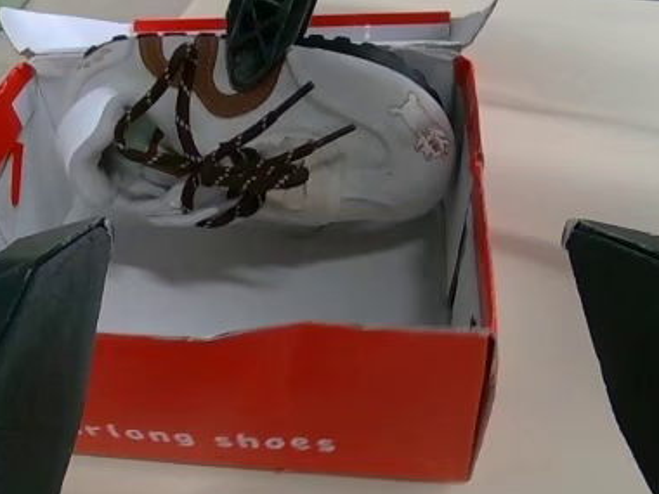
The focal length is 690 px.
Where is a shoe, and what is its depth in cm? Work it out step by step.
Position in the image: (337, 139)
Endpoints: (59, 130), (451, 130)
Apparent size = 451 - 59 = 392 px
True size ~ 15.2 cm
Depth = focal length * true size / apparent size = 690 * 15.2 / 392 = 26.8 cm
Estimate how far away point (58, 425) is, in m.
0.08
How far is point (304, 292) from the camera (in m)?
0.27
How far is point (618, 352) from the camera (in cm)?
8.8
